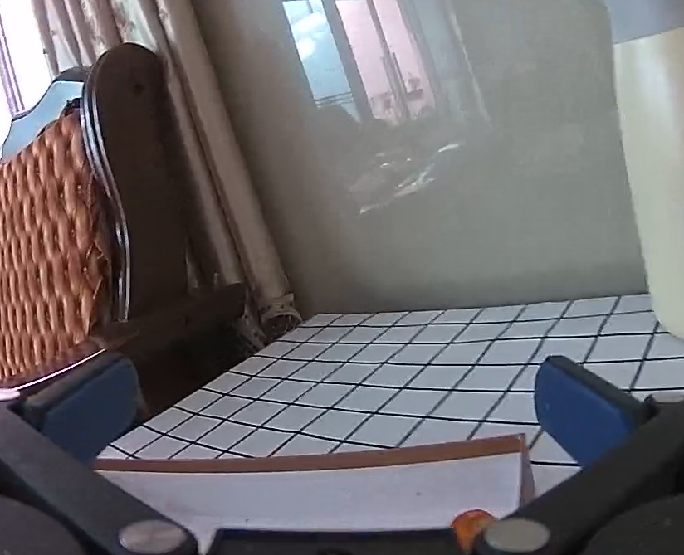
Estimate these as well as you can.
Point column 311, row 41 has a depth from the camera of 66.6 cm.
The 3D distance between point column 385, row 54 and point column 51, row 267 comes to 53.8 cm.
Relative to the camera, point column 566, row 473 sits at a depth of 32.0 cm.
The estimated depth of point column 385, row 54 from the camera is 61.5 cm.
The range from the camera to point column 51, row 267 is 80.3 cm.
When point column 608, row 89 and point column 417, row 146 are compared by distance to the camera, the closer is point column 608, row 89.
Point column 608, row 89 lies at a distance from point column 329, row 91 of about 31.5 cm.
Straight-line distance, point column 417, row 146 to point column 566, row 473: 40.1 cm.
